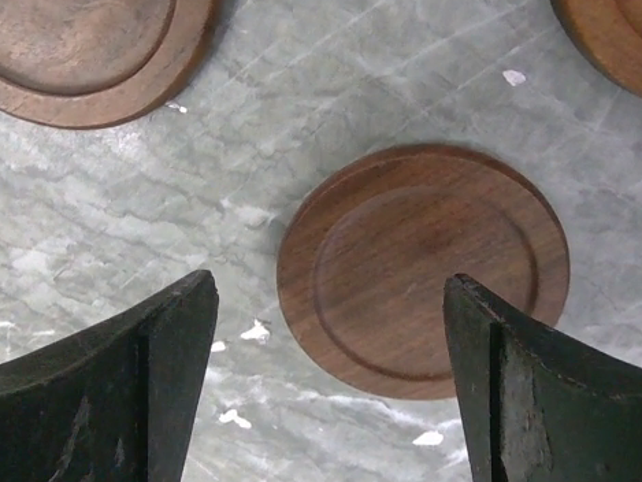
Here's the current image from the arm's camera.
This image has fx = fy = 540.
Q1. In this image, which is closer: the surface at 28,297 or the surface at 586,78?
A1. The surface at 586,78.

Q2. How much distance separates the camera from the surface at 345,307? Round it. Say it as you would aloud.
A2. Seventeen centimetres.

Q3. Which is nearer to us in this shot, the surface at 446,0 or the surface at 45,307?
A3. The surface at 446,0.

